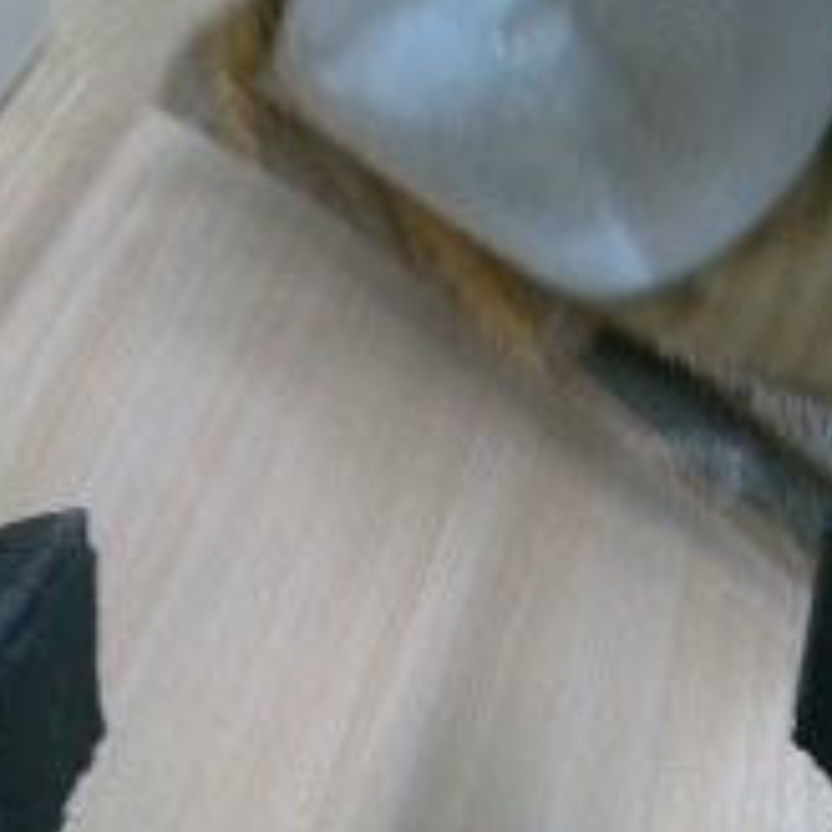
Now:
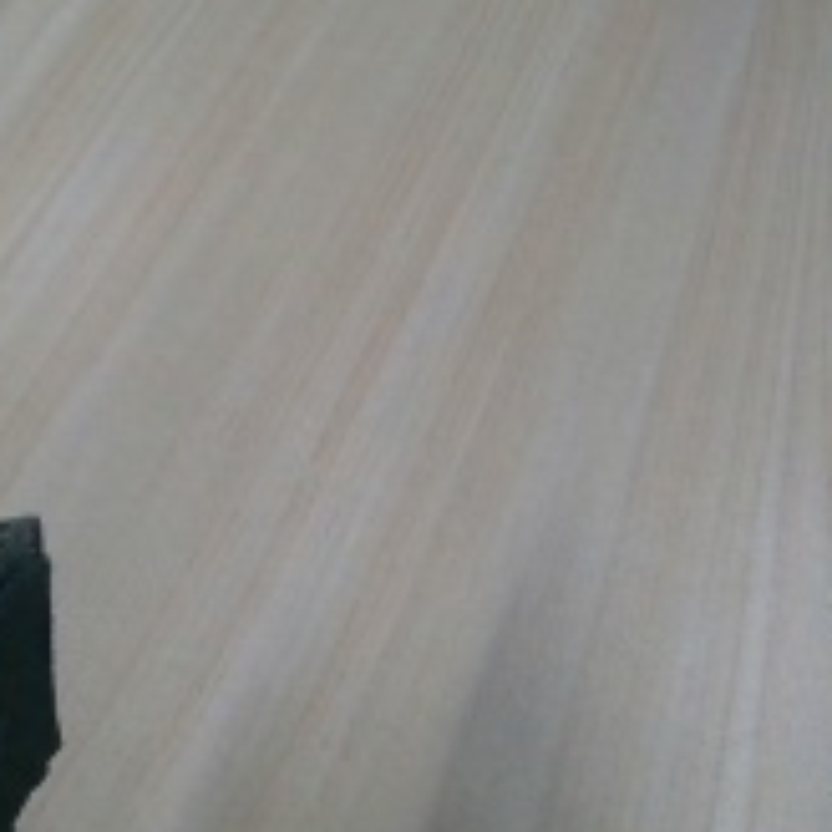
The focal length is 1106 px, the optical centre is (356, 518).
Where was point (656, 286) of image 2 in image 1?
[667, 533]
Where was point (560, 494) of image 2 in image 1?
[586, 777]
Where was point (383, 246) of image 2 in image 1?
[392, 521]
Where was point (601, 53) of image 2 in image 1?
hidden
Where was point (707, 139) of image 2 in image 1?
hidden
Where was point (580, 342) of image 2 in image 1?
[595, 604]
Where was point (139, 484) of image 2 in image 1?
[169, 810]
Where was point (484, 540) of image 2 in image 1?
out of view
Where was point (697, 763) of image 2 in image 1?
out of view
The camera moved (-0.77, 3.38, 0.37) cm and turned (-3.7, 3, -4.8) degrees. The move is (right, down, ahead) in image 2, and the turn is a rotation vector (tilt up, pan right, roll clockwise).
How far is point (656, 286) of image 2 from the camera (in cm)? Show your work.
In image 1: (667, 533)
Lens distortion: small
Corrected for the turn = (667, 533) rotated by (3.7, -3, 4.8) degrees = (606, 485)
Parallax in y = 485 - 286 = 199 px
Pixels from centre = 485 - 518 = -33 px
Depth = (focal length * move down - pixels from centre * move ahead) / parallax = (1106 * 3.38 - (-33) * 0.37) / 199 = (3738.28 - (-12.21)) / 199 = 3750.49 / 199 = 18.8 cm
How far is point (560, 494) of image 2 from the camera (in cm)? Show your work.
In image 1: (586, 777)
Lens distortion: small
Corrected for the turn = (586, 777) rotated by (3.7, -3, 4.8) degrees = (505, 716)
Parallax in y = 716 - 494 = 222 px
Pixels from centre = 716 - 518 = 198 px
Depth = (focal length * move down - pixels from centre * move ahead) / parallax = (1106 * 3.38 - 198 * 0.37) / 222 = (3738.28 - 73.26) / 222 = 3665.02 / 222 = 16.5 cm
